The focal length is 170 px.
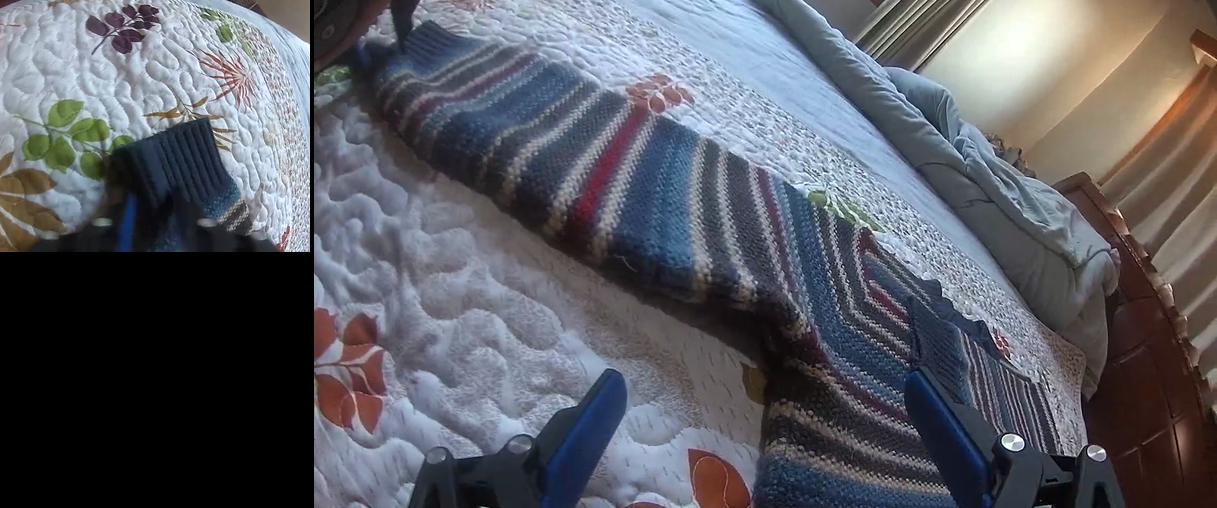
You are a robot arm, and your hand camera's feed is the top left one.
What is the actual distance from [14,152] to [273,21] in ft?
2.13

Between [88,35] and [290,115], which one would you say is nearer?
[88,35]

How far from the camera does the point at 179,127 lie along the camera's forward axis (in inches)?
4.74

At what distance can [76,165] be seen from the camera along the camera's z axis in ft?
0.31

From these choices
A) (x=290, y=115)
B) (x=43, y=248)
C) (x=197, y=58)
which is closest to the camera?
(x=43, y=248)

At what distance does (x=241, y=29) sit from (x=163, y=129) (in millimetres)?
241

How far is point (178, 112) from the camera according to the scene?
135 mm

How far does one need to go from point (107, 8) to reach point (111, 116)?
0.11 m

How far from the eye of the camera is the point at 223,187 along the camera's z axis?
120 mm

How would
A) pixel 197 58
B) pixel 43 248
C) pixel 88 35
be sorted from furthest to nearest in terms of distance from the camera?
pixel 197 58
pixel 88 35
pixel 43 248

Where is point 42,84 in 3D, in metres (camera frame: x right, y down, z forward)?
(-0.076, -0.031, 0.097)

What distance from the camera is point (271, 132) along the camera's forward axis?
0.617 ft

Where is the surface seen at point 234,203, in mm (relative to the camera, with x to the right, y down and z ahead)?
(66, 62, 121)

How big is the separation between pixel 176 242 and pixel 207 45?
7.48 inches

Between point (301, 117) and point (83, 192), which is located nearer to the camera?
point (83, 192)

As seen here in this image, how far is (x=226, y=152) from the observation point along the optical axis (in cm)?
14.6

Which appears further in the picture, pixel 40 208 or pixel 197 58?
pixel 197 58

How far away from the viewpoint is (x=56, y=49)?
0.11 m

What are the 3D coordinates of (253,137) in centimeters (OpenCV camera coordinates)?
(10.8, 1.0, 16.8)

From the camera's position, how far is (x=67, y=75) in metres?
0.11

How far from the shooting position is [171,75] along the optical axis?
0.14 m

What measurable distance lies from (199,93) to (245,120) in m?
0.06

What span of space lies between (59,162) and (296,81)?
467mm
